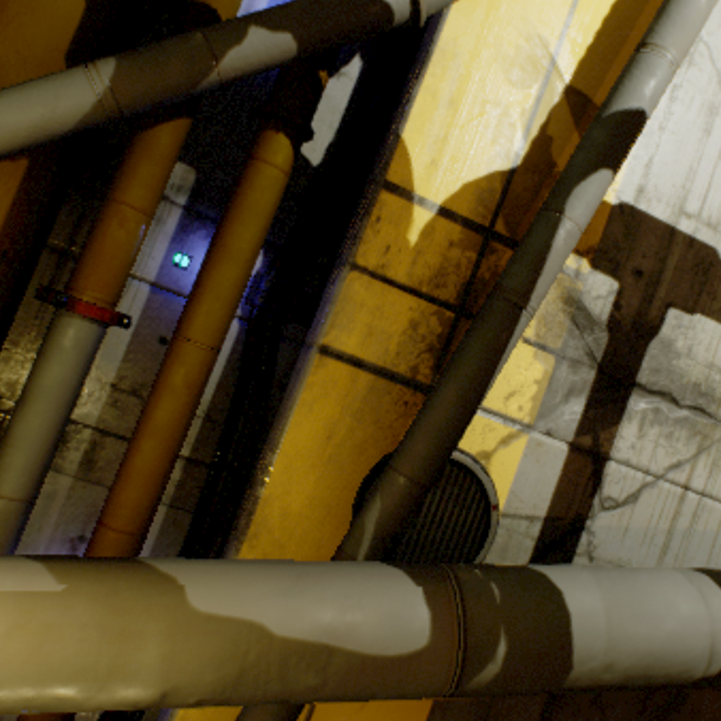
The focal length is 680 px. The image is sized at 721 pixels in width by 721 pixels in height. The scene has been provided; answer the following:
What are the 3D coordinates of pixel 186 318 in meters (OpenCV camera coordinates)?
(-0.86, -0.21, 3.52)

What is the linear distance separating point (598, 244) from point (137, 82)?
8.41 feet

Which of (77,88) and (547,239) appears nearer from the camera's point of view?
(77,88)

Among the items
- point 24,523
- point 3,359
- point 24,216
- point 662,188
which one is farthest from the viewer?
point 662,188

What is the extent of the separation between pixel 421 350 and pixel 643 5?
2449 mm

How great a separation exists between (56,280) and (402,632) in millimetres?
2583

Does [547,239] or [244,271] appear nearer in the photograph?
[547,239]

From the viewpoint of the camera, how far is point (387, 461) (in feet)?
12.0

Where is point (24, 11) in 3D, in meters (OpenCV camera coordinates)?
(-1.42, -1.49, 3.01)

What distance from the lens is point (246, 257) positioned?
3553 mm

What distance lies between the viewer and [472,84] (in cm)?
370

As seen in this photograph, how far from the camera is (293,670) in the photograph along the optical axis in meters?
2.38

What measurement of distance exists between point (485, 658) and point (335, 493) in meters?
1.32

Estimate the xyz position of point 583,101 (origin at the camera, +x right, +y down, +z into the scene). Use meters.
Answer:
(1.30, -1.50, 3.84)

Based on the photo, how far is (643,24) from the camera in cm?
390

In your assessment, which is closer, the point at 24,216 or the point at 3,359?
the point at 24,216

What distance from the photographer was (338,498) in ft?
12.0

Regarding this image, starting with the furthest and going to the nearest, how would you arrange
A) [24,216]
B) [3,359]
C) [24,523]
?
[3,359], [24,523], [24,216]

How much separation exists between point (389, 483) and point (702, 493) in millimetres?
2179

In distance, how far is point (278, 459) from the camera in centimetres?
357

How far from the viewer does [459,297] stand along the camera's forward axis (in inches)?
147

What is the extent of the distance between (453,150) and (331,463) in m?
1.82

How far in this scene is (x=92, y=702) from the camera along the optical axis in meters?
2.31
